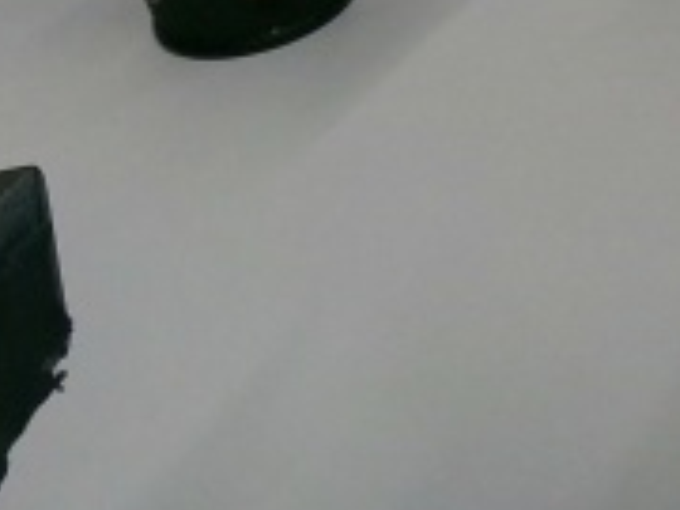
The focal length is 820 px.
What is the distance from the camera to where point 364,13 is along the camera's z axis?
1.016 ft

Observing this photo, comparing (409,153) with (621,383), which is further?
(409,153)

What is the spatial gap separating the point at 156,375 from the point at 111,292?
1.42 inches

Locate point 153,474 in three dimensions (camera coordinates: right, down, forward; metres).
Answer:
(-0.039, 0.046, 0.175)

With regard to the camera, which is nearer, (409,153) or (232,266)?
(232,266)

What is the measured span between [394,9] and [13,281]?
24.6cm

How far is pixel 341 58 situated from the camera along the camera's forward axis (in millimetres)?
288

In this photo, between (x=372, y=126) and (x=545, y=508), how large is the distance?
13.8cm

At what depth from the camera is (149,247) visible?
0.763 ft

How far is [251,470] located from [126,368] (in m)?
0.047

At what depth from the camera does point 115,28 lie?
0.346 metres

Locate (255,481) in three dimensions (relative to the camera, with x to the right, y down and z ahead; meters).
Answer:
(-0.017, 0.046, 0.168)

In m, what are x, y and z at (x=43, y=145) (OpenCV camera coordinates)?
(-0.101, -0.038, 0.285)

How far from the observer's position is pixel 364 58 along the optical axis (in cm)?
28.5

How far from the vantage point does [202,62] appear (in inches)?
12.06

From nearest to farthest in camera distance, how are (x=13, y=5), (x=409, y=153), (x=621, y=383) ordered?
(x=621, y=383) < (x=409, y=153) < (x=13, y=5)

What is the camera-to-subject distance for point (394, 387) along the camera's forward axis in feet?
0.585

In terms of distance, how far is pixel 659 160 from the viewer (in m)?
0.215

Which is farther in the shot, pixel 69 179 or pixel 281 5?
pixel 281 5

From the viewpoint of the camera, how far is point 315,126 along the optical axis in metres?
0.261

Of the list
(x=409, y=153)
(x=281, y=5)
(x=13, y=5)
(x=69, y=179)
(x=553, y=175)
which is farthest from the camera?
(x=13, y=5)

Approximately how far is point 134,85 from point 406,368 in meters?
0.176

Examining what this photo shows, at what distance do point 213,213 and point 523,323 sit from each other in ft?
0.321
